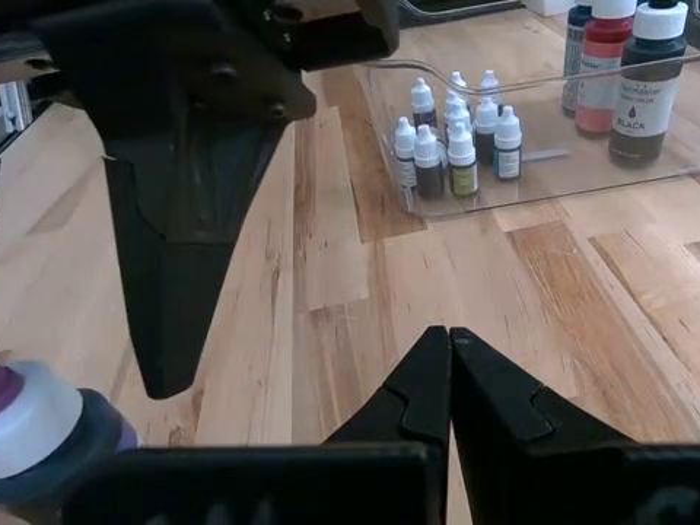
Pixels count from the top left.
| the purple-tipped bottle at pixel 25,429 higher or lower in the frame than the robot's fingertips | lower |
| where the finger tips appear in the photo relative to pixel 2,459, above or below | above |
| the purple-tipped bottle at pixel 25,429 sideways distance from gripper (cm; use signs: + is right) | -10.6 |
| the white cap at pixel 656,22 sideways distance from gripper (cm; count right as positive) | 13.5 |
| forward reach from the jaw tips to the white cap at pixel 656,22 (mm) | 207 |
